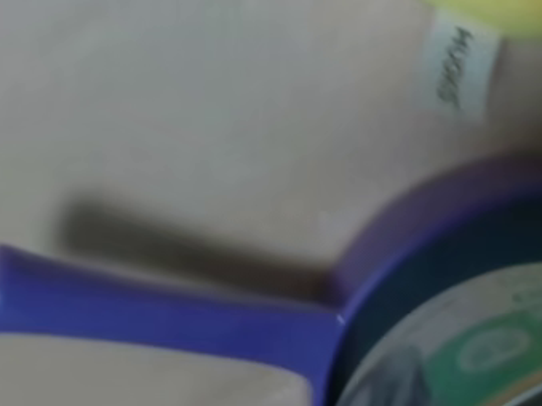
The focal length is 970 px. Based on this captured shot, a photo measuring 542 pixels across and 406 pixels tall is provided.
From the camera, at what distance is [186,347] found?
273 millimetres

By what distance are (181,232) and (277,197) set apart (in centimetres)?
3.3

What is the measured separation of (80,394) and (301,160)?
108 millimetres

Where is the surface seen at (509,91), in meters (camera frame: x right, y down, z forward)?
(0.074, -0.035, 0.307)

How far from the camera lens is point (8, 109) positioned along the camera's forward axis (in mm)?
291

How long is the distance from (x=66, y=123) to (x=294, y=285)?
9.1 cm

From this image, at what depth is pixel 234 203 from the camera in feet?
1.012

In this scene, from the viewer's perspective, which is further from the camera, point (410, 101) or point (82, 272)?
point (410, 101)

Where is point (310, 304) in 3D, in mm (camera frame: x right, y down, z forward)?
(12, 30, 290)

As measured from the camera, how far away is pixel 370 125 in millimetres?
305

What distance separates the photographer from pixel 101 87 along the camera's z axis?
0.958 feet

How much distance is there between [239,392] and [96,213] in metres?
0.079

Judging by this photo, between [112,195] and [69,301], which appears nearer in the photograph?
[69,301]

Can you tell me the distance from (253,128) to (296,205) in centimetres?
2.9

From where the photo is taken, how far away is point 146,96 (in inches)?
11.60

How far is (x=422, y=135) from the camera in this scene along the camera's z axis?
12.13 inches

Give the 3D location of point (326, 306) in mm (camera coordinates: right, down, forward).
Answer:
(17, 31, 291)

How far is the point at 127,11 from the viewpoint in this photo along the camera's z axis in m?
0.286

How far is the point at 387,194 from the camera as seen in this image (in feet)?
1.028

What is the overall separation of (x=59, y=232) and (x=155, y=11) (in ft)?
0.251

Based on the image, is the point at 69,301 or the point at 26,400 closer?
the point at 69,301
